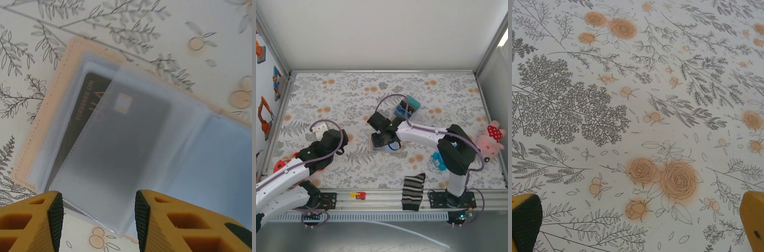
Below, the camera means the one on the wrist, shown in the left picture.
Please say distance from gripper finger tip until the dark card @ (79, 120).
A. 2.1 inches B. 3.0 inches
A. 2.1 inches
